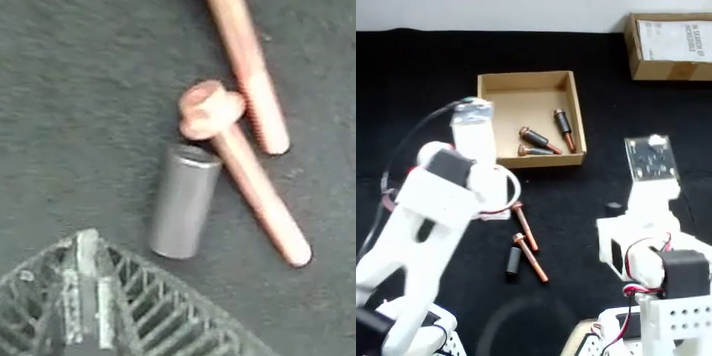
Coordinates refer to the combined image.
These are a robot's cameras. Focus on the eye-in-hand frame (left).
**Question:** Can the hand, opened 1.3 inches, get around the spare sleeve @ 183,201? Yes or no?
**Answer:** Yes.

